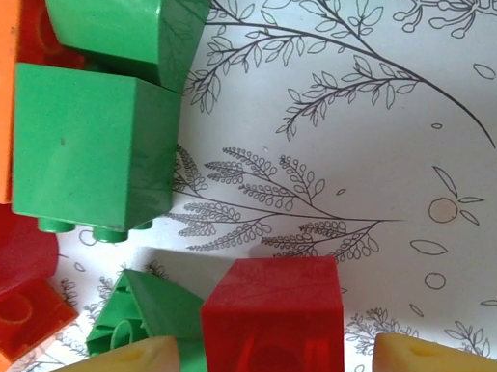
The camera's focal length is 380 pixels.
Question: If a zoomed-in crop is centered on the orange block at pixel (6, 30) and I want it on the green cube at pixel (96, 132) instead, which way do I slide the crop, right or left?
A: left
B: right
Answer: B: right

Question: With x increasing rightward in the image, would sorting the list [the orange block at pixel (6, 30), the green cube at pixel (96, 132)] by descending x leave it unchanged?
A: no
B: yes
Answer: A: no

